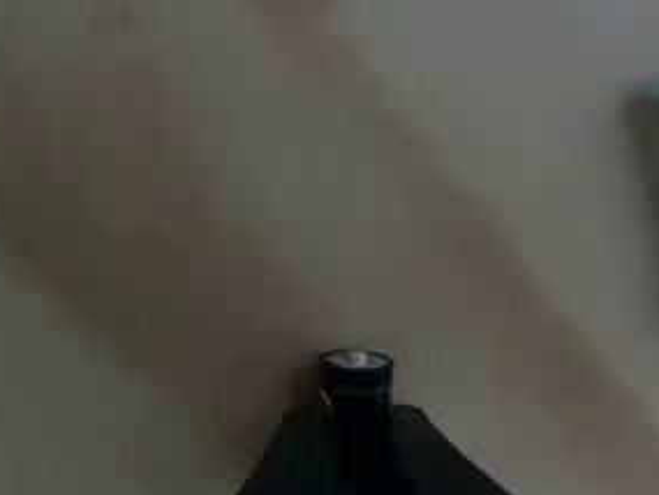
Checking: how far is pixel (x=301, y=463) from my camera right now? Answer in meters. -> 0.08 meters
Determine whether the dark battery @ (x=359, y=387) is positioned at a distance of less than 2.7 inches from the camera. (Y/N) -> N
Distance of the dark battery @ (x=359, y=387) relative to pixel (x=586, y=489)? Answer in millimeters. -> 49 millimeters
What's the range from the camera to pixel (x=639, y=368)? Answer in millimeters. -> 125 millimeters
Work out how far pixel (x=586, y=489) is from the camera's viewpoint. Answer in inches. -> 5 inches
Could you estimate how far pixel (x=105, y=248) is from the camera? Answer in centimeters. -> 10 centimeters
